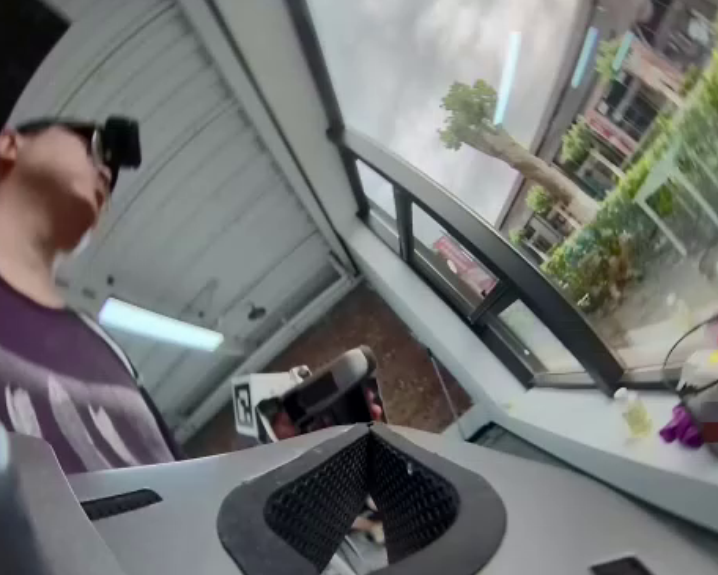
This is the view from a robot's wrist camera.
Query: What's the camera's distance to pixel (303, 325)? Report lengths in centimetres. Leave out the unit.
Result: 254.5
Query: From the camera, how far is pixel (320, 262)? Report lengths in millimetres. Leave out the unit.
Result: 2391
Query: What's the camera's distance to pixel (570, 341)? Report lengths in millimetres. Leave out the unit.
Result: 716
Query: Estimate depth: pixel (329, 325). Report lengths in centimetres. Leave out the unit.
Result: 259.3
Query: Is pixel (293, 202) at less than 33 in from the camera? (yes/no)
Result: no
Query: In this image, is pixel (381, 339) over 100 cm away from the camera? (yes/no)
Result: yes
